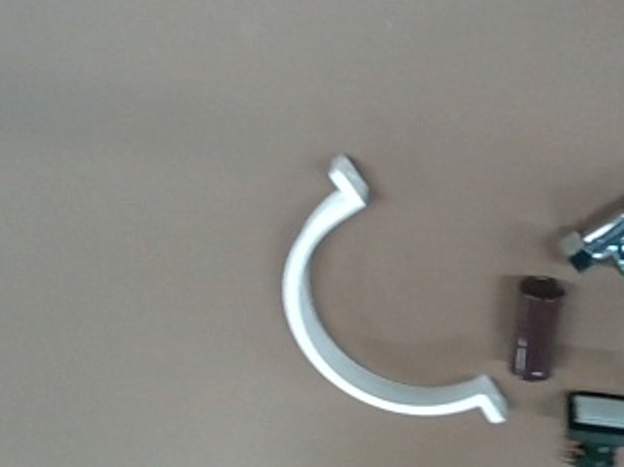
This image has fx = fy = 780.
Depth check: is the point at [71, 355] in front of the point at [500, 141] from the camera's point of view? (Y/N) N.
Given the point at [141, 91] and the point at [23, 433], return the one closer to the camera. The point at [141, 91].
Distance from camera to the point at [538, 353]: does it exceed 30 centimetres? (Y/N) Y.
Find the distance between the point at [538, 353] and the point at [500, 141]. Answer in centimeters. 13.3 centimetres.
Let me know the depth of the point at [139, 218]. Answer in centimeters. 52.9 centimetres.
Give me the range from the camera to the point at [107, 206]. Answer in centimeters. 53.1 centimetres.
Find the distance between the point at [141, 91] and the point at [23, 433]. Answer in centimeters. 29.7 centimetres.
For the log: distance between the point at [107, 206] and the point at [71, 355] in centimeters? 12.5 centimetres.
